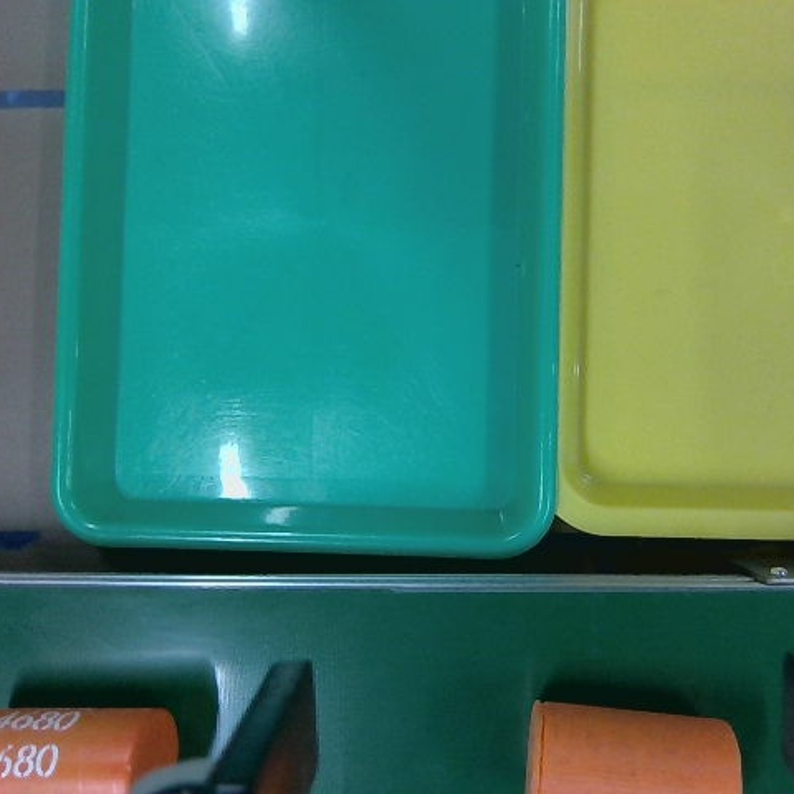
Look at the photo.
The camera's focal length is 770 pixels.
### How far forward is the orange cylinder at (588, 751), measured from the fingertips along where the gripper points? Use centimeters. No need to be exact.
Roughly 14 centimetres

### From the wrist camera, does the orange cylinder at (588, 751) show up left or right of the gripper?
Right

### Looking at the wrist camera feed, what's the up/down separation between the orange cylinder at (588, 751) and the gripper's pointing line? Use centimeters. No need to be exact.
Down by 10 centimetres

